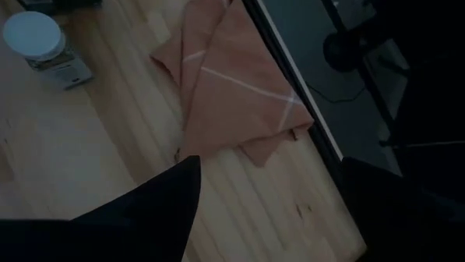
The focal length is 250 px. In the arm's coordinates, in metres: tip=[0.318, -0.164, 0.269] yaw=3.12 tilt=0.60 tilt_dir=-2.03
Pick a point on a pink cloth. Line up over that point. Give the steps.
Pink cloth: at (233, 90)
Where the gripper would land: (204, 167)
Offset right in the picture: about 0.038 m
Offset up in the picture: about 0.115 m
Picture right, in the arm's axes = (cos(yaw), sin(yaw)) = (cos(3.12), sin(3.12)) = (-1.000, 0.022)
Picture up, in the arm's axes = (-sin(yaw), cos(yaw)) = (-0.022, -1.000)
Move = offset right * picture right + offset up * picture up = 0.038 * (-1.000, 0.022) + 0.115 * (-0.022, -1.000) = (-0.041, -0.114) m
Goal = tip + move = (0.318, -0.164) + (-0.041, -0.114) = (0.277, -0.278) m
Distance to move = sqrt((-0.041)^2 + (-0.114)^2) = 0.121 m
Already lined up (within 0.02 m)? 0.121 >= 0.02, so no
